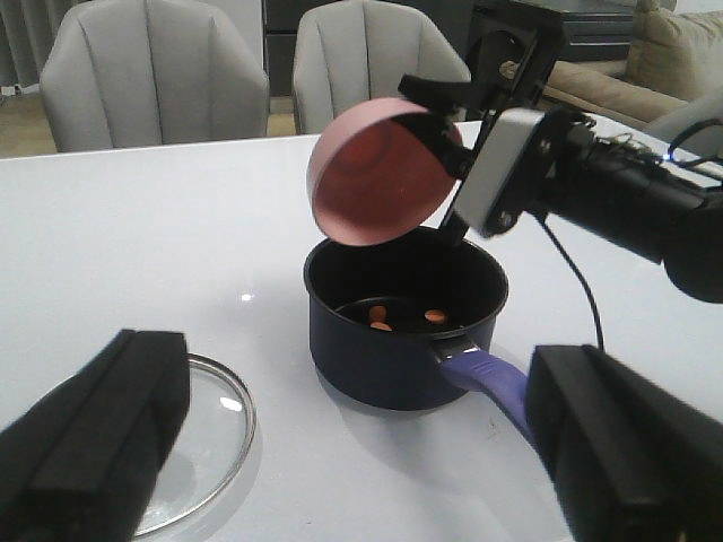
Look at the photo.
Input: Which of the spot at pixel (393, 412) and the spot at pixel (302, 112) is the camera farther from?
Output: The spot at pixel (302, 112)
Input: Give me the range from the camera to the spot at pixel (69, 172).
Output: About 79.8 centimeters
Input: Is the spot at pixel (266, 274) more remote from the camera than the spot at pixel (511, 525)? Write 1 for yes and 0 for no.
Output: 1
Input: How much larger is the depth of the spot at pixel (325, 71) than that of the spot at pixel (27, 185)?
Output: About 58.5 centimeters
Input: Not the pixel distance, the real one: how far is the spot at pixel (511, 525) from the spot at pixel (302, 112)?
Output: About 107.0 centimeters
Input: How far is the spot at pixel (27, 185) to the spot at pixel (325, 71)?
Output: About 76.7 centimeters
